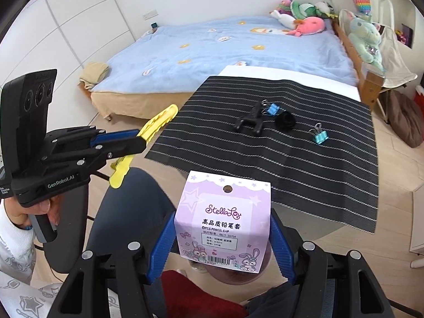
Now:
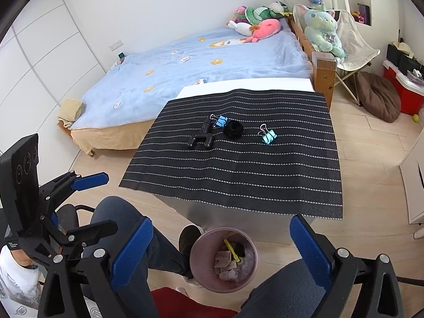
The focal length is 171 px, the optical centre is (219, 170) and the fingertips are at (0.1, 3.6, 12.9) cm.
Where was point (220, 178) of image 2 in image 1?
[269, 170]
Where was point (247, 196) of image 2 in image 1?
[295, 194]
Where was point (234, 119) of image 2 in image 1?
[286, 110]
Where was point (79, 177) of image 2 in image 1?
[102, 133]
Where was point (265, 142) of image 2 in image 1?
[316, 142]
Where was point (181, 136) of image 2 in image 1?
[226, 116]
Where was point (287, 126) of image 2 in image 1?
[338, 131]
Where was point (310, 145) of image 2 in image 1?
[356, 155]
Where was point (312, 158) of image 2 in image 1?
[357, 169]
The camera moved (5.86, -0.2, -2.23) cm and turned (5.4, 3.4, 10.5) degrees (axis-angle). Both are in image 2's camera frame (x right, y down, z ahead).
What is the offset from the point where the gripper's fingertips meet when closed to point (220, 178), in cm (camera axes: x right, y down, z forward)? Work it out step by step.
Same point in image 1: (269, 170)
Lens distortion: small
Without the rotation = (269, 170) rotated by (-5.4, -3.4, -10.5) degrees = (259, 178)
Shift in x = 259 − 220 = 39 px
Pixels from centre = 259 − 219 = 40 px
Depth = (focal length × move right − pixels from centre × move ahead) / shift = (171 × 5.86 − 40 × (-2.23)) / 39 = (1002.06 − (-89.2)) / 39 = 1091.26 / 39 = 28.0 cm
Right of the camera = (x − centre x) × depth / focal length = (220 − 219) × 28.0 / 171 = 0.2 cm
Down from the camera = (y − centre y) × depth / focal length = (178 − 170) × 28.0 / 171 = 1.3 cm
Offset = (right, down, depth) − fingertips = (0.2, 1.3, 28.0) − (0.1, 3.6, 12.9) = (0.1, -2.3, 15.1) cm
Is that point where the fingertips would close? no
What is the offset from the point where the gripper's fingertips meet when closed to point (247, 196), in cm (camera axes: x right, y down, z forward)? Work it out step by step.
Same point in image 1: (295, 194)
Lens distortion: too large to triangulate
Depth ≈ 24.6 cm
Right of the camera = (x − centre x) × depth / focal length = (247 − 219) × 24.6 / 171 = 4.0 cm
Down from the camera = (y − centre y) × depth / focal length = (196 − 170) × 24.6 / 171 = 3.7 cm
Offset = (right, down, depth) − fingertips = (4.0, 3.7, 24.6) − (0.1, 3.6, 12.9) = (3.9, 0.1, 11.7) cm
Is that point where the fingertips would close? no
